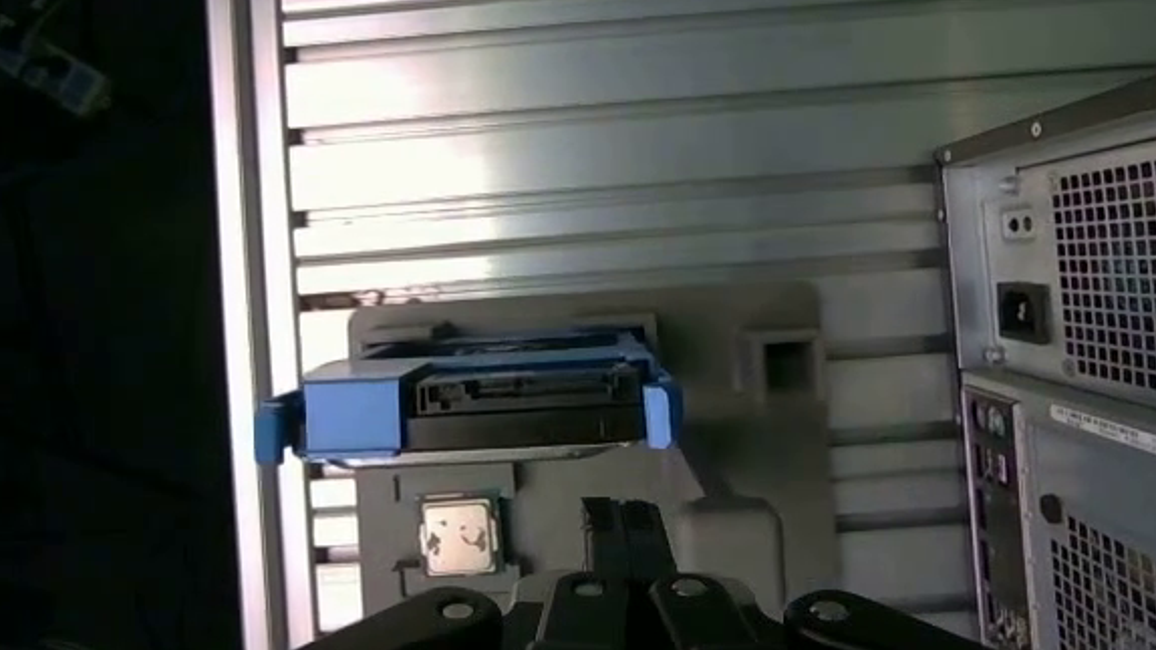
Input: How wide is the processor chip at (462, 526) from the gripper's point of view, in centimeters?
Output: 3.4 cm wide.
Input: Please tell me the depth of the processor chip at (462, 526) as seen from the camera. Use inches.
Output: It's 13.8 in away.
